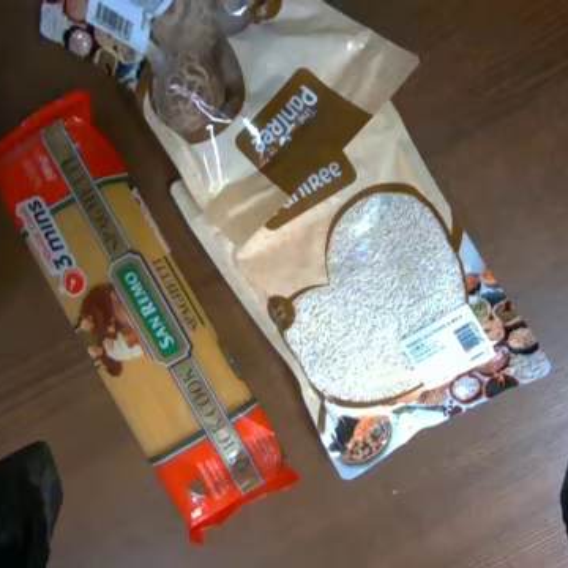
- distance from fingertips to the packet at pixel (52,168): 12.7 in
